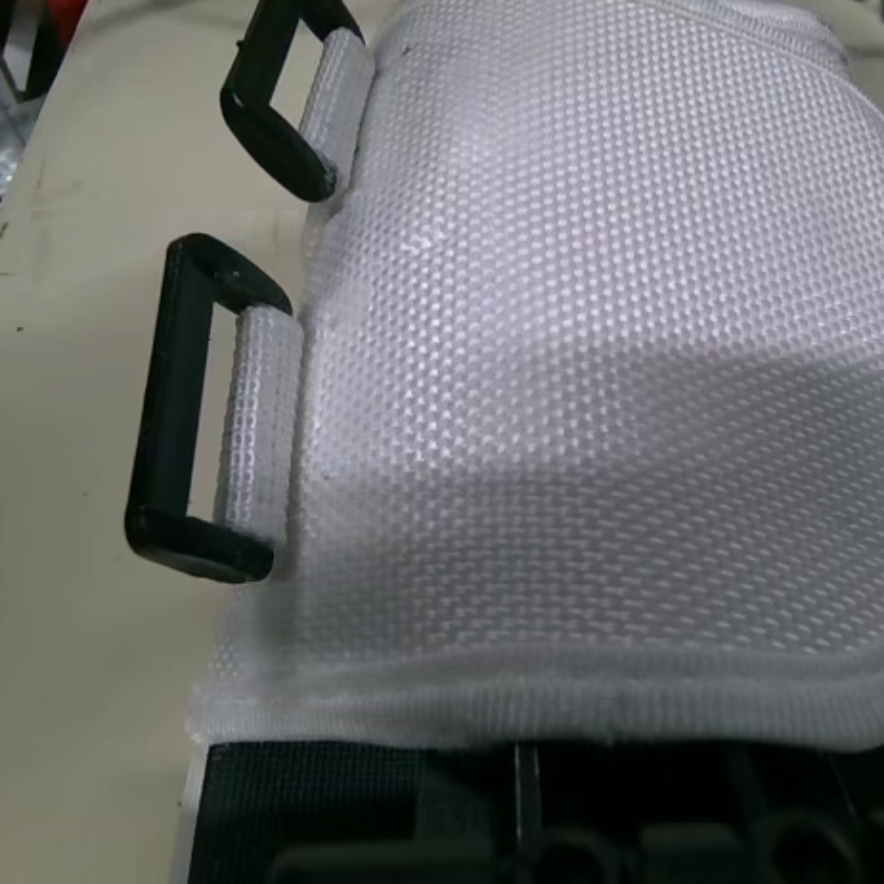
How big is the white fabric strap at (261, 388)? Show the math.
Physical size ≈ 2.3 cm
Opposite edges: (248, 534), (269, 309)
Size in the image = √((269 - 248)² + (534 - 309)²) = 226 px
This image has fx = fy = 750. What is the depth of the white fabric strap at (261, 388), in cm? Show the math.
Distance from the camera = focal length × physical size / size in the image = 750 × 2.3 / 226 = 7.6 cm
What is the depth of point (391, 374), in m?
0.075
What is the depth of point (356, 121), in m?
0.092
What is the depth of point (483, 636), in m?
0.067
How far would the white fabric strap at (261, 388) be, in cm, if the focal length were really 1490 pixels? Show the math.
Distance from the camera = focal length × physical size / size in the image = 1490 × 2.3 / 226 = 15.2 cm
